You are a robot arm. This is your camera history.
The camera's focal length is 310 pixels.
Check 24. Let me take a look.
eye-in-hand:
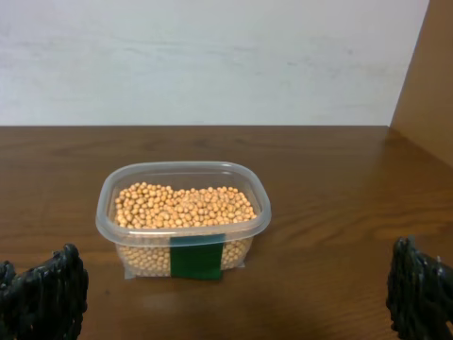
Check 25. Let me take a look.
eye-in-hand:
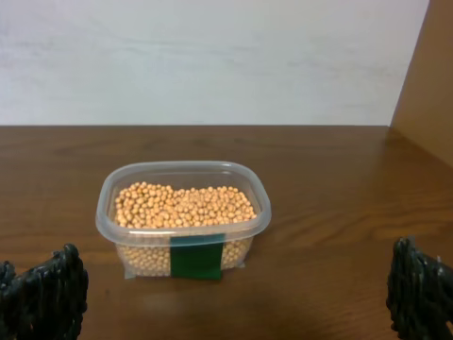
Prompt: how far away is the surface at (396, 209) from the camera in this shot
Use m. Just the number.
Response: 0.412

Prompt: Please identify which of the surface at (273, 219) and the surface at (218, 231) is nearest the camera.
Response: surface at (218, 231)

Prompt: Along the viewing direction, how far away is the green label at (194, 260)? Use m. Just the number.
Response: 0.275

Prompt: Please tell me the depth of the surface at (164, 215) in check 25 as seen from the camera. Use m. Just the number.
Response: 0.286

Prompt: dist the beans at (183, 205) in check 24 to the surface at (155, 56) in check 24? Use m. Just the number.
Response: 0.352

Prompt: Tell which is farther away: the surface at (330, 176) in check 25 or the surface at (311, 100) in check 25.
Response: surface at (311, 100) in check 25

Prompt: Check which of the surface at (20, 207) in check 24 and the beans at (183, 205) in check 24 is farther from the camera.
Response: surface at (20, 207) in check 24

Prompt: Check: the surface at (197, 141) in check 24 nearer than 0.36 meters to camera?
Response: no

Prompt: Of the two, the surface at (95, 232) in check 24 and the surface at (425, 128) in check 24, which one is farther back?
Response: surface at (425, 128) in check 24

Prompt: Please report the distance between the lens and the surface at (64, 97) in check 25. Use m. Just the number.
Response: 0.546

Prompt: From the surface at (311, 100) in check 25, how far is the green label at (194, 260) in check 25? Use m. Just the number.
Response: 0.492

